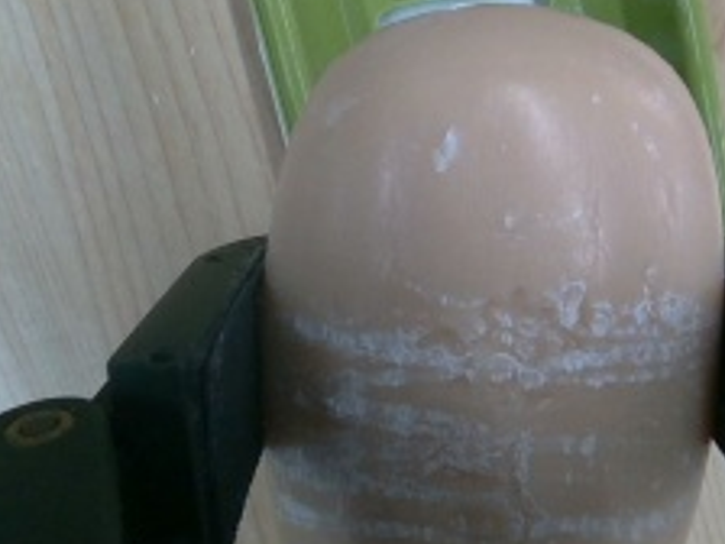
> How far does the camera sit from the pale pinkish soap bar at [496, 328], in inches? Just the number.
2.9
> What's the depth of the green soap dish at [292, 8] in this frame, in inches? Just the number.
5.6
> How far away does the surface at [244, 406] sit from the point where this was shot, in inches? Just the number.
3.3
> How far into the scene is the surface at [72, 199], counting from the camera, in inches? Just the number.
7.0
> Quick one: depth of the surface at [250, 192], in inches? Just the number.
7.0
> Find which of the surface at [131, 370] and the surface at [299, 95] lies farther from the camera.
surface at [299, 95]
